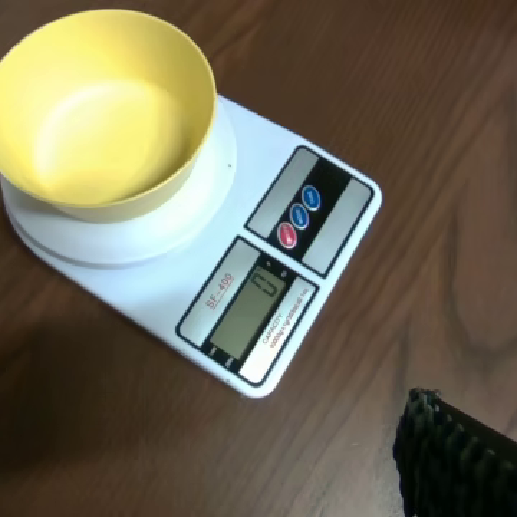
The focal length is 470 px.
The lateral correction needed for the white scale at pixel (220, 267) is to the right.
To bring the jaws onto the pale yellow bowl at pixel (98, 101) vertically in the wrist view, the gripper should travel 3 cm up.
The fingertips would draw even with the pale yellow bowl after a forward move of 22 cm.
